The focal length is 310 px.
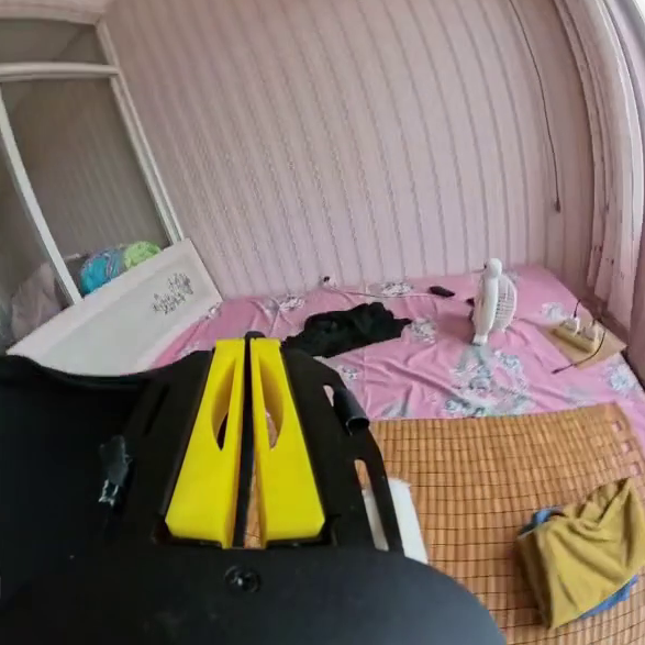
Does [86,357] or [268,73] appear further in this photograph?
[268,73]

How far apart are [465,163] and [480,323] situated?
3.441 ft

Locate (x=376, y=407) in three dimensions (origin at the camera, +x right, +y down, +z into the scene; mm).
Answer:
(217, 321, 1175)

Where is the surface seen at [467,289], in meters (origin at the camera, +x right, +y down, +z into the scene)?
(0.887, -0.201, 1.804)

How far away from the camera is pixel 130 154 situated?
1819mm

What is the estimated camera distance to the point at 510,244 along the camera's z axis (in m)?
1.875

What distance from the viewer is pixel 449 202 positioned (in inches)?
72.46

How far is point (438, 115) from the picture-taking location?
159.0cm

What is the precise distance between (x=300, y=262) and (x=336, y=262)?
26.5 cm

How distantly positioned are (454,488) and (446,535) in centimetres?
15.2

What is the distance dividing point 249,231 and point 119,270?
3.228 ft

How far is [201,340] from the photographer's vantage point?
6.270 feet

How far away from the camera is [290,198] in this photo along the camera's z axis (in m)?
2.000

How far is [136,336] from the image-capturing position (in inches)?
63.74

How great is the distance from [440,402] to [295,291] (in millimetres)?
1448

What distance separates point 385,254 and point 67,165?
7.388 feet

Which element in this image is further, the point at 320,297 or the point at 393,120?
the point at 320,297

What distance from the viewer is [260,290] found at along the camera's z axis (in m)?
2.411

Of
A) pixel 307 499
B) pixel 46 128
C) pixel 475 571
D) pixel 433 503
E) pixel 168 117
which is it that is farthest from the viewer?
pixel 168 117

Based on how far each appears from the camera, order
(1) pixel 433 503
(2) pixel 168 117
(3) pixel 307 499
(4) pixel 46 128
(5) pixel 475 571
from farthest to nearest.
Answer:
(2) pixel 168 117 > (4) pixel 46 128 > (1) pixel 433 503 > (5) pixel 475 571 > (3) pixel 307 499

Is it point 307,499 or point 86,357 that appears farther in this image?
point 86,357

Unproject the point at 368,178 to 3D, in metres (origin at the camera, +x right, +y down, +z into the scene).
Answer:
(0.323, -0.901, 1.860)

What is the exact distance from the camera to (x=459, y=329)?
4.905 ft
